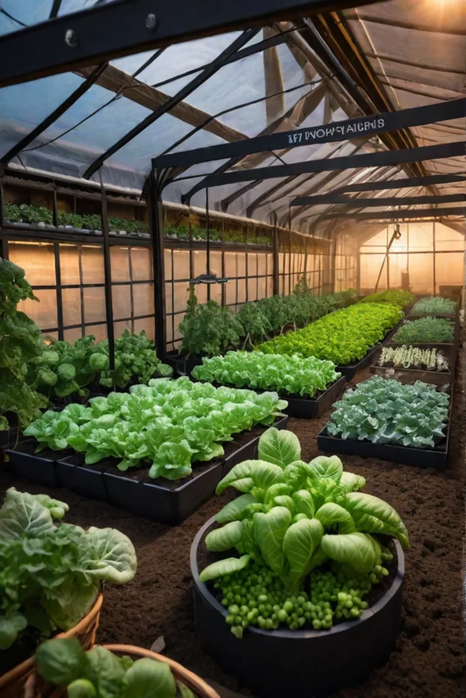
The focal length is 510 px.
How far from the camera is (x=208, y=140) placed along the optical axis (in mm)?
6195

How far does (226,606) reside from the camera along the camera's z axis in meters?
1.84

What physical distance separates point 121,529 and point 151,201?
188 inches

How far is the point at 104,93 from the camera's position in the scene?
437cm

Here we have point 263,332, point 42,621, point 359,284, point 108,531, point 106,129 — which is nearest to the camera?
point 42,621

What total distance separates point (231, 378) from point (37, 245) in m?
2.32

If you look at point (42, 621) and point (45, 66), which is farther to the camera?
point (45, 66)

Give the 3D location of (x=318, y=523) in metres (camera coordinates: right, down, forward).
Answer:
(0.31, 0.63, 1.85)

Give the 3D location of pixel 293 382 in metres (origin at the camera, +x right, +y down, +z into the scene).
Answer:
(0.56, 0.31, 4.78)

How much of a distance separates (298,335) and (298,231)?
6.96 m

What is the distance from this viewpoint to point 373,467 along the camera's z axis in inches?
139

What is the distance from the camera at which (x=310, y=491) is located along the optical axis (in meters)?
2.12

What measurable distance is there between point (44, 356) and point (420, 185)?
726cm

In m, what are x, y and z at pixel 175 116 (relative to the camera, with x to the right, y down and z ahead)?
(-0.60, -2.42, 5.34)

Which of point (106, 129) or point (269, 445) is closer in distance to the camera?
point (269, 445)

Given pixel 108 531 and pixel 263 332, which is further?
pixel 263 332

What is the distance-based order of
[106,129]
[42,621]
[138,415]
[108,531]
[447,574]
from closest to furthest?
[42,621]
[108,531]
[447,574]
[138,415]
[106,129]

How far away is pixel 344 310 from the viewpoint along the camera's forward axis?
11078mm

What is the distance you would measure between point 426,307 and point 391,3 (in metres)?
9.66

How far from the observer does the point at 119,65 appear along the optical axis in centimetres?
412

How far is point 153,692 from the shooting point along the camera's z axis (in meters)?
1.29

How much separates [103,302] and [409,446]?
398 centimetres

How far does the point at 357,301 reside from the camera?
577 inches
